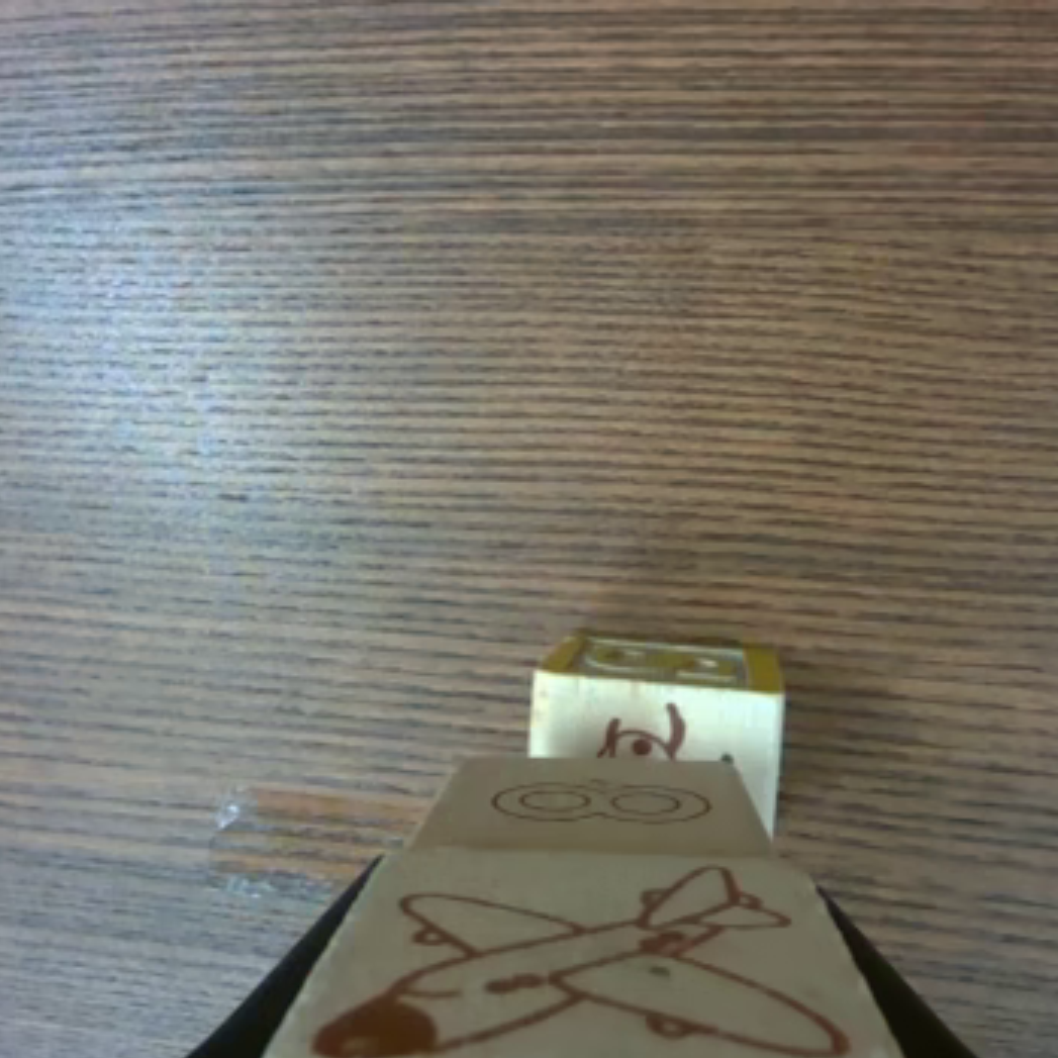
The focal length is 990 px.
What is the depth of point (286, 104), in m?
0.148
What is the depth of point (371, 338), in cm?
14.9
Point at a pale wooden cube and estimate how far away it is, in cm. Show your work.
Pixel: (635, 698)
Edge pixels: (534, 708), (780, 739)
Apparent size = sqrt((780 - 534)^2 + (739 - 708)^2) = 248 px
True size: about 2.9 cm
Depth = focal length * true size / apparent size = 990 * 2.9 / 248 = 11.6 cm
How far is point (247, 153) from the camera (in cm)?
14.9
